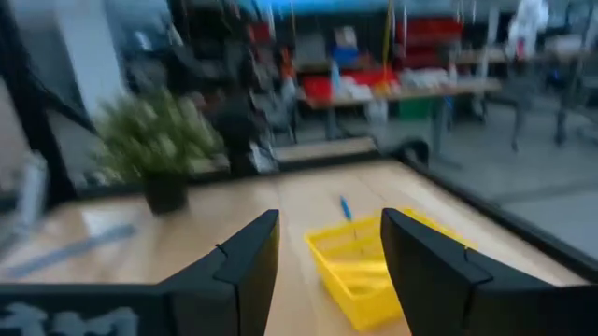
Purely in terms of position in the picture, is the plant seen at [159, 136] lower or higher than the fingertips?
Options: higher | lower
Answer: higher
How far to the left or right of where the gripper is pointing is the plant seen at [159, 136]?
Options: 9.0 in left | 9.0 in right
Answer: 9.0 in left
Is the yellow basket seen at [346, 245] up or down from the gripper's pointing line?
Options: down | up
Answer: down
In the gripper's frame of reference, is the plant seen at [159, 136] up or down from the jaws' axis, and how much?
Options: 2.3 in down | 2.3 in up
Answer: 2.3 in down
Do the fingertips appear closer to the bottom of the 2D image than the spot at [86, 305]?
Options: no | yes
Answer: no
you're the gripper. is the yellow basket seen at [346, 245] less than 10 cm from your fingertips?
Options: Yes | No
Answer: No
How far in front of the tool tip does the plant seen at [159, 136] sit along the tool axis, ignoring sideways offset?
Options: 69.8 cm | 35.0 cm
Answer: 35.0 cm
